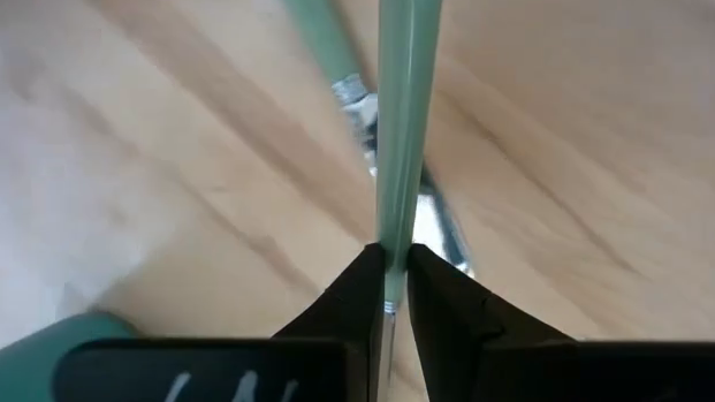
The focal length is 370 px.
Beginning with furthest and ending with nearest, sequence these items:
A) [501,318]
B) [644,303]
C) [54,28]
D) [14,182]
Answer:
[14,182], [54,28], [644,303], [501,318]

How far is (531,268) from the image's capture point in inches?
5.89

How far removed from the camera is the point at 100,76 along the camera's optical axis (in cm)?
18.8

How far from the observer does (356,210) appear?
6.57 inches

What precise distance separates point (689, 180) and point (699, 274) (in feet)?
0.12

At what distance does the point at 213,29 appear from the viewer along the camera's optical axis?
0.16m

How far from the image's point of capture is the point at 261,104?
6.43 inches

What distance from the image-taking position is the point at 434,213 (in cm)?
15.5

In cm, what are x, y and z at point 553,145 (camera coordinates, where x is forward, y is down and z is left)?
(13.1, -2.0, -7.0)

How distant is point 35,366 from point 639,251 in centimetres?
30.5

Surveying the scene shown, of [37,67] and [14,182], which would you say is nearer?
[37,67]

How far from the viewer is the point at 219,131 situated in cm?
17.6

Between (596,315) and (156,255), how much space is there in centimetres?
22.9

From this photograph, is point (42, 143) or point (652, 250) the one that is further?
point (42, 143)

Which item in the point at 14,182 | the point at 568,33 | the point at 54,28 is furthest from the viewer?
the point at 14,182

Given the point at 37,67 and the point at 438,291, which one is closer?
the point at 438,291

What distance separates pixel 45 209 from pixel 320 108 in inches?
8.33

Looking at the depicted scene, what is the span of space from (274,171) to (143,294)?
14.1 centimetres

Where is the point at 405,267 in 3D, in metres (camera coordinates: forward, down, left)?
(0.107, 0.019, -0.014)

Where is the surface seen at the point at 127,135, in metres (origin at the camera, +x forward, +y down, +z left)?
(0.196, -0.034, 0.121)

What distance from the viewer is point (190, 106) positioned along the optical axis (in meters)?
0.18

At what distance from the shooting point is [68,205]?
0.765 ft

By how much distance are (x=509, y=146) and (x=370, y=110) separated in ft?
0.18
